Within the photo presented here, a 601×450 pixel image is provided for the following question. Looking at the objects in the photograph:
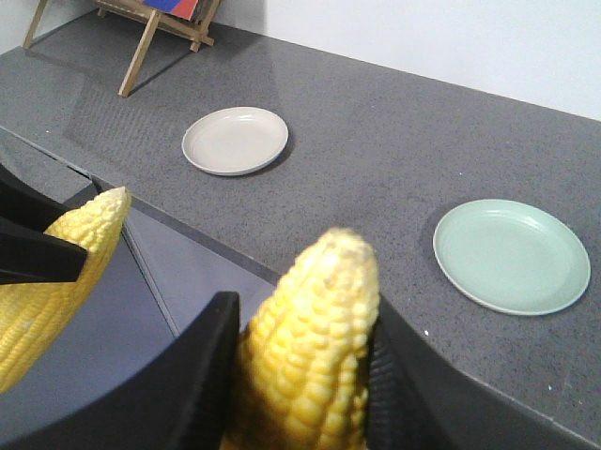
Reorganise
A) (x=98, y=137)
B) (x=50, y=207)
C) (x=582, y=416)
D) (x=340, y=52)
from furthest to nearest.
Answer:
(x=340, y=52), (x=98, y=137), (x=582, y=416), (x=50, y=207)

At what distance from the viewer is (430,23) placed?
3.022 feet

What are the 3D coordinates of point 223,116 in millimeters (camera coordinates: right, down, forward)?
(-151, -182, 910)

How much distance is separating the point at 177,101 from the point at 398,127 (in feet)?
1.52

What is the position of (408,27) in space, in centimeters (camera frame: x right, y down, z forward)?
(22.0, -37.1, 95.3)

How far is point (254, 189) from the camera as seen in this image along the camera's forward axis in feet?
2.56

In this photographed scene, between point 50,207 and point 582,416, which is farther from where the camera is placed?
point 582,416

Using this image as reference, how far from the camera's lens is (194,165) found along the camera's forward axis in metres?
0.80

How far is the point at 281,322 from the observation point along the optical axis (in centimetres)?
10.6

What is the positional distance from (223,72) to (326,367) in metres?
1.04

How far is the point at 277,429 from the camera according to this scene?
0.10 m

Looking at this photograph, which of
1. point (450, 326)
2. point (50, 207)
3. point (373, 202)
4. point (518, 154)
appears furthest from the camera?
point (518, 154)

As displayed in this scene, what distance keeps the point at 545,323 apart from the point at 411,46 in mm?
628

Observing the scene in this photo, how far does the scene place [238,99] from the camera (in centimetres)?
98.0

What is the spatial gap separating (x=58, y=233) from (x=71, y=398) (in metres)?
0.94

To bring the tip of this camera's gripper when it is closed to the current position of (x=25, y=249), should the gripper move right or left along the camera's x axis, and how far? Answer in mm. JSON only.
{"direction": "left", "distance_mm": 142}

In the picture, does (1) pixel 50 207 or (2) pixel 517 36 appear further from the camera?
(2) pixel 517 36

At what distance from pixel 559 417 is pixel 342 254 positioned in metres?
0.52

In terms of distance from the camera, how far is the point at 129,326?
1.12 m

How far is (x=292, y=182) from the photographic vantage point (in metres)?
0.79

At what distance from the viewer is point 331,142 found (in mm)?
857

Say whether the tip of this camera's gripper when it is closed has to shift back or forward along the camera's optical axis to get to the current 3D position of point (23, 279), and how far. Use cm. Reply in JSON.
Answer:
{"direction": "forward", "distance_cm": 13.3}

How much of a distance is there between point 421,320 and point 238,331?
1.712 feet

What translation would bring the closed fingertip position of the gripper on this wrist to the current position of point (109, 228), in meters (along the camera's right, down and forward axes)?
(-0.112, -0.019, 0.154)

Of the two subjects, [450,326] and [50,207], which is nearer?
[50,207]

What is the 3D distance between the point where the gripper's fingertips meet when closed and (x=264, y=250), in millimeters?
571

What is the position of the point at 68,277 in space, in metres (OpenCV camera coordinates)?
(-0.130, 0.038, 0.263)
